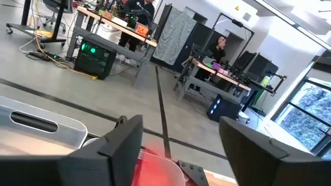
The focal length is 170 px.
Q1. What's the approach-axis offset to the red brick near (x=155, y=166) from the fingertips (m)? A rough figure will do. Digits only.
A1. 0.10

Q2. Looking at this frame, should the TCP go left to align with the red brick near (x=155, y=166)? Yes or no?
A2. yes

